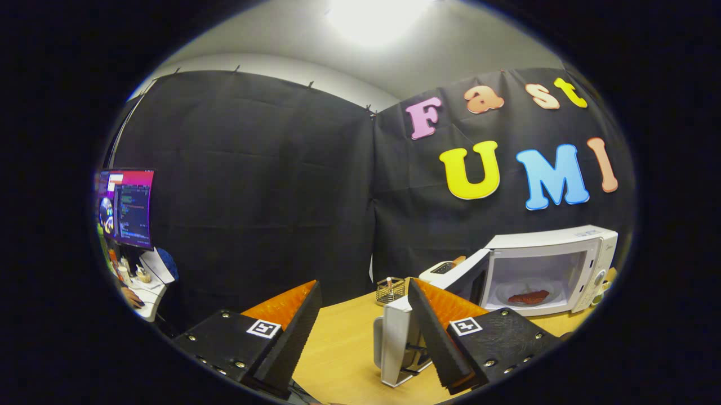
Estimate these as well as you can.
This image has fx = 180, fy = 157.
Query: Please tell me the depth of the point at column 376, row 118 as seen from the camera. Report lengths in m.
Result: approx. 1.283 metres
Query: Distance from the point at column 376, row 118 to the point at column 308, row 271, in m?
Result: approx. 1.300 metres
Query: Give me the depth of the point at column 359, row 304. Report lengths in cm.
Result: approx. 60.9 centimetres
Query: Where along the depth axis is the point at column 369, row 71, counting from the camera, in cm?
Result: approx. 174.2 centimetres
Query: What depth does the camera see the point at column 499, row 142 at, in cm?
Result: approx. 64.8 centimetres
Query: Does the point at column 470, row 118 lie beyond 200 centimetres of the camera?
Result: no
